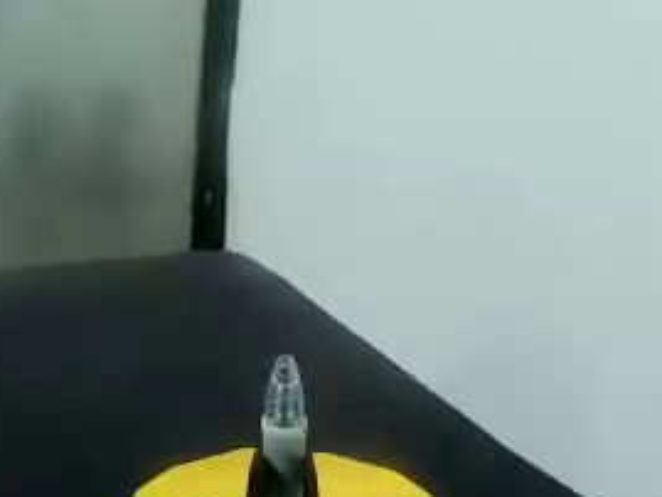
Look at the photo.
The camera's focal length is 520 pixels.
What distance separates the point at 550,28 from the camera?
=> 363 millimeters
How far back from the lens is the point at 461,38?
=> 437 millimeters
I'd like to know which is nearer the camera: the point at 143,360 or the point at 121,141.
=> The point at 143,360
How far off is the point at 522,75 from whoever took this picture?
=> 392 millimeters
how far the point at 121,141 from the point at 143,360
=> 426 millimeters
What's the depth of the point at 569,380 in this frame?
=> 389 millimeters
